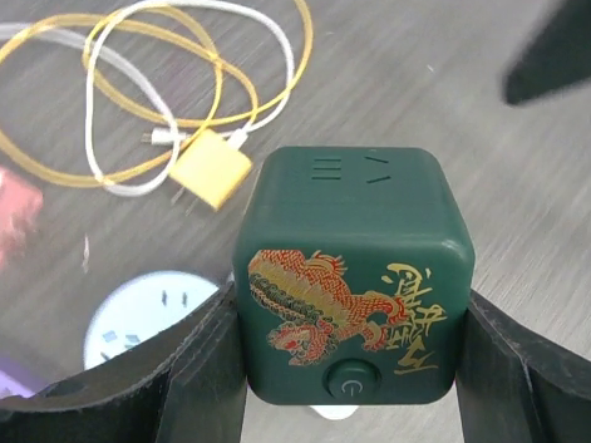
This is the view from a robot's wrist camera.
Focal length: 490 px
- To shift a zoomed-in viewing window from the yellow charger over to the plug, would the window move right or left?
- right
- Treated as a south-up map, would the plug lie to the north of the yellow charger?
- yes
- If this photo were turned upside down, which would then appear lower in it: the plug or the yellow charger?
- the yellow charger
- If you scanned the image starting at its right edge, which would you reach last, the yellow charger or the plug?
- the yellow charger
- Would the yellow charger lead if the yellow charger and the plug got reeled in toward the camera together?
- no
